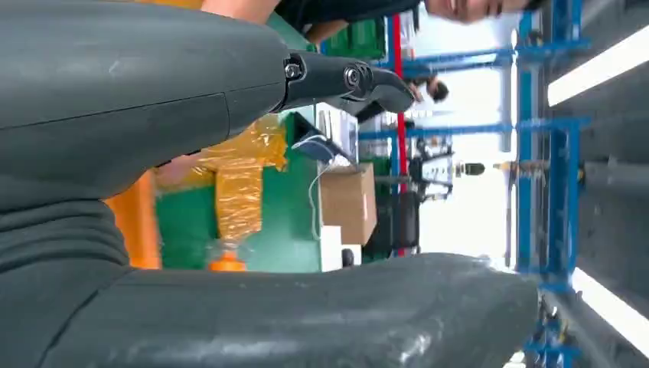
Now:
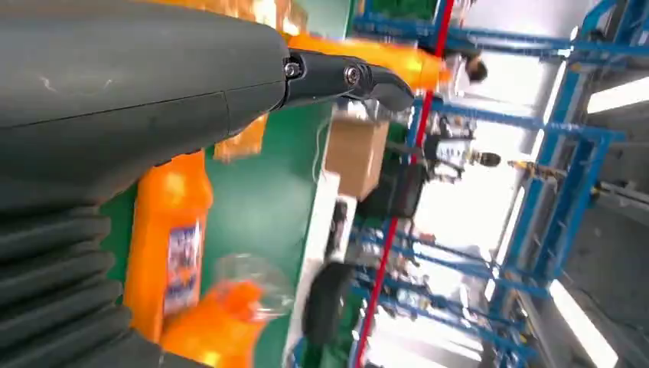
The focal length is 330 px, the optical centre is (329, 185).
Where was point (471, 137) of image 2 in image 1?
[450, 152]
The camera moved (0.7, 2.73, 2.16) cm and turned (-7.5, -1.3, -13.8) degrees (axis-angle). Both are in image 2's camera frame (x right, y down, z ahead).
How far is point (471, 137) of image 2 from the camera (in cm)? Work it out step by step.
Match in image 1: (450, 152)
Lens distortion: small
Corrected for the turn = (450, 152) rotated by (7.5, 1.3, 13.8) degrees = (470, 139)
Disparity in y = 139 − 137 = 2 px, too small to triangulate
Depth by eye ≈ 302.2 cm
